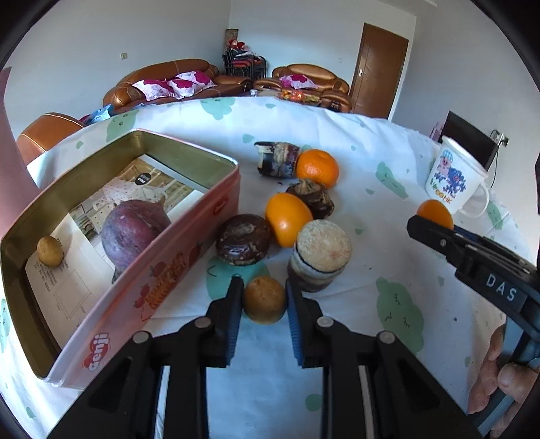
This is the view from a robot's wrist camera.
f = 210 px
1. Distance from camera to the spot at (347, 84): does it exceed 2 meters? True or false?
True
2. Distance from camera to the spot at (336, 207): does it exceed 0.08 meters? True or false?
True
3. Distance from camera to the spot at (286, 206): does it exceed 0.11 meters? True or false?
True
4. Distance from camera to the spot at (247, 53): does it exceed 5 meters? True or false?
False
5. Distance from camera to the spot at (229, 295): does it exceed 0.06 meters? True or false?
True
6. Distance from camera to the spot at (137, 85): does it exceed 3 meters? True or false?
False
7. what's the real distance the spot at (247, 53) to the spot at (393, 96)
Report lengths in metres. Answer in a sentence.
I'd say 2.84 meters.
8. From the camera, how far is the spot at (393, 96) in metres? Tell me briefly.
Looks like 2.77 meters.
